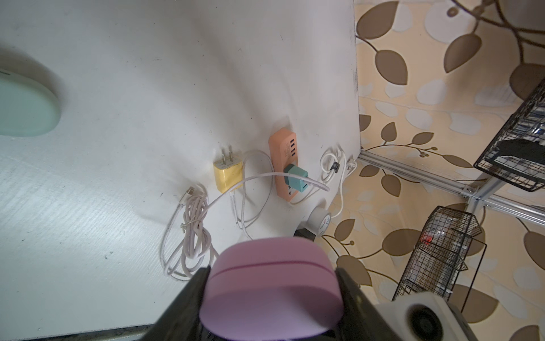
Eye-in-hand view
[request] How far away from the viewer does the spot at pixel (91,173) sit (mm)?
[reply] Approximately 189 mm.
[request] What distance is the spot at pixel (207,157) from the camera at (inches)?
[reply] About 11.1 in.
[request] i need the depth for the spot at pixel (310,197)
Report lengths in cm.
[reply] 60.9 cm from the camera.
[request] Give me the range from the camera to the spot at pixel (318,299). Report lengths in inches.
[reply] I'd estimate 2.8 in.
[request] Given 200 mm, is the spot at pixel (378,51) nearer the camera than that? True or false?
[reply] False
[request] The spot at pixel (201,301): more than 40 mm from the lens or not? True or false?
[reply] True
